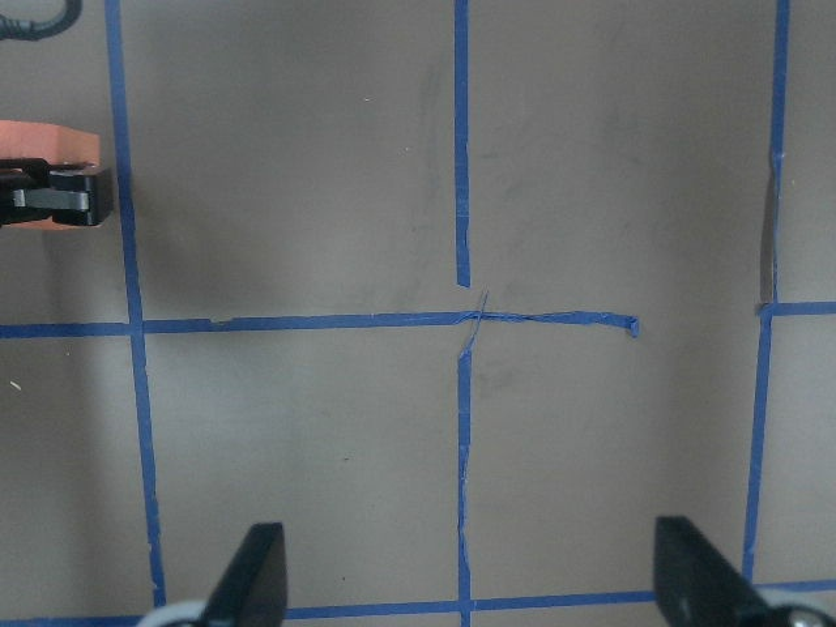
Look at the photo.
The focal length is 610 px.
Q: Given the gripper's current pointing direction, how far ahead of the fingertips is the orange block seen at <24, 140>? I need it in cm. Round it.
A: That'd be 22 centimetres.
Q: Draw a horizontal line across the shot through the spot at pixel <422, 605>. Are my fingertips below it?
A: No.
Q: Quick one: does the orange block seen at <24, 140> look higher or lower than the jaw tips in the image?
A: The orange block seen at <24, 140> is higher in the image.
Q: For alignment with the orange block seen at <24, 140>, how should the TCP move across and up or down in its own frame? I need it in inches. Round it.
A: Go 10 inches to the left and 6 inches up.
